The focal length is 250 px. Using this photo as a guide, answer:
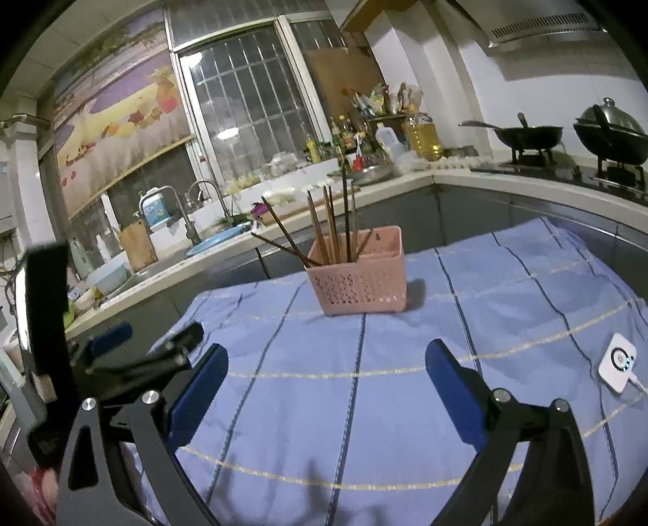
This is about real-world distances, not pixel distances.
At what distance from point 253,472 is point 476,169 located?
103.5 centimetres

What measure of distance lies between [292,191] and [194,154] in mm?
630

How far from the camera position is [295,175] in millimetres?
1263

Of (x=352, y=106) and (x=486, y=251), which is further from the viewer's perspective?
(x=352, y=106)

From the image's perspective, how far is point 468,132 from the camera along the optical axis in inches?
39.65

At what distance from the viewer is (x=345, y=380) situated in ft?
1.057

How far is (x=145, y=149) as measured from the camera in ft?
3.329

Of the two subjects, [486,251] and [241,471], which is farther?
[486,251]

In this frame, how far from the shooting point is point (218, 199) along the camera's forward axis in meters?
1.209

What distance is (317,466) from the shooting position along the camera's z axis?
0.726 feet

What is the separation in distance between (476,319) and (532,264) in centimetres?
20.4

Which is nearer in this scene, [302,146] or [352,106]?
[352,106]

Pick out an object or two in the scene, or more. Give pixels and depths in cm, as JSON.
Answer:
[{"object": "chopsticks", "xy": [331, 227], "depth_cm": 46.5}]

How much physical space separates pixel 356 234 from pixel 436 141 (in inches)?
38.01

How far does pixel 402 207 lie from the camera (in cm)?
91.2

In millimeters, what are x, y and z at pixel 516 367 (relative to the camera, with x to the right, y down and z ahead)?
(241, 114, 230)

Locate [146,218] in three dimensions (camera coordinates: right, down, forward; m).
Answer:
(-0.990, -0.327, 1.095)

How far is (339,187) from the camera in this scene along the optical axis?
95.2 cm
